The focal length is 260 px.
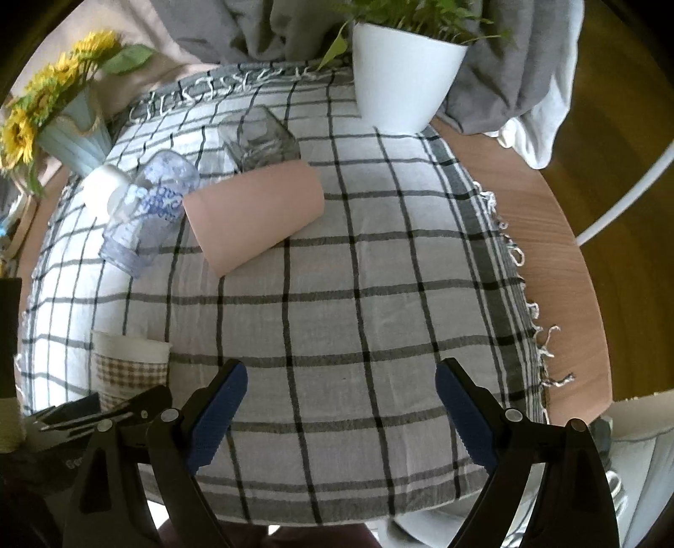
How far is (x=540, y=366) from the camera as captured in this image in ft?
0.65

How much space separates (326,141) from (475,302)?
254 mm

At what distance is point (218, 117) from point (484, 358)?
0.47 m

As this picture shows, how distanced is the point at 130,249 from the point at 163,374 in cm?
11.4

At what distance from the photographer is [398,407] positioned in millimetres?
185

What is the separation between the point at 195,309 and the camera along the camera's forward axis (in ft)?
0.67

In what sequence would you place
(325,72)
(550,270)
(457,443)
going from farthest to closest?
1. (325,72)
2. (550,270)
3. (457,443)

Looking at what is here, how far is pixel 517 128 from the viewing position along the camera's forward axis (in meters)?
0.30

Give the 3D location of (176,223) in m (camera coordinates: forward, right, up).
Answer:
(0.236, -0.179, 0.071)

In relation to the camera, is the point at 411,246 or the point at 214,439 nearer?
the point at 214,439

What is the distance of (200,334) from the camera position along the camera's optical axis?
0.20 meters

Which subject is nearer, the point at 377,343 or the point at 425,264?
the point at 377,343

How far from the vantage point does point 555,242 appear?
0.27 meters

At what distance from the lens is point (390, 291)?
22.1cm

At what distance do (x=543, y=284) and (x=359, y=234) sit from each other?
0.23 metres

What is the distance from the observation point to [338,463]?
167mm

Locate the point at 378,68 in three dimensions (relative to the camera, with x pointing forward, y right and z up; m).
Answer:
(0.217, 0.044, 0.254)
